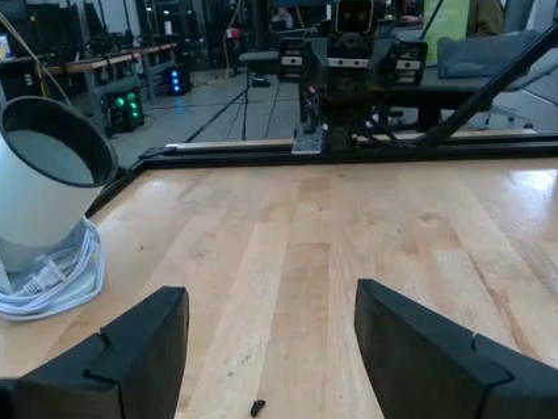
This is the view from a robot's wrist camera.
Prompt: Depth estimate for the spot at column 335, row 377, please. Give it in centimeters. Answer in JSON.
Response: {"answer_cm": 31.0}

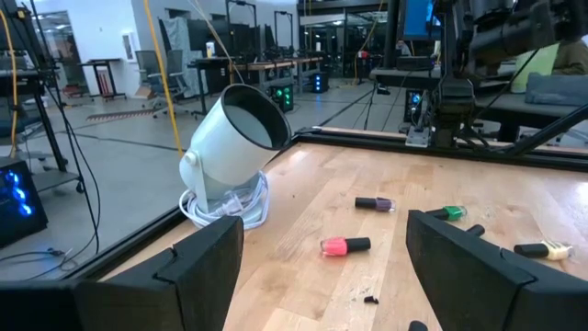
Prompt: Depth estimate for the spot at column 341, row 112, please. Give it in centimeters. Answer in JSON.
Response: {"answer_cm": 458.6}

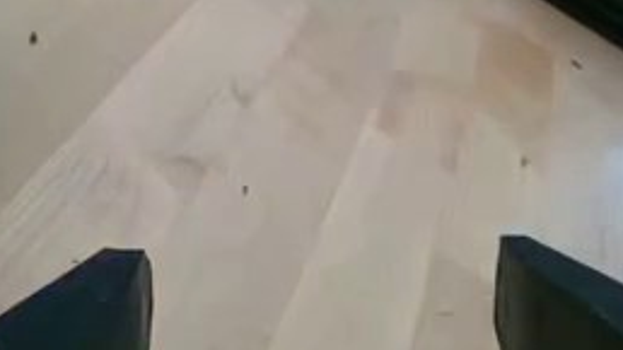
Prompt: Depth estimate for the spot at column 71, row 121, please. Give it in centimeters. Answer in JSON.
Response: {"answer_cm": 27.0}

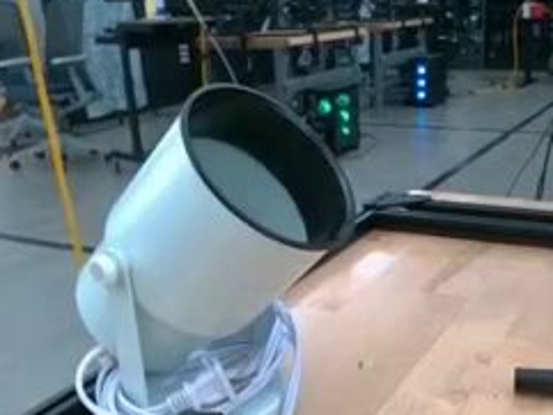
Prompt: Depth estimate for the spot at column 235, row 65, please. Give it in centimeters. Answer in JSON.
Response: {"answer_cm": 479.5}

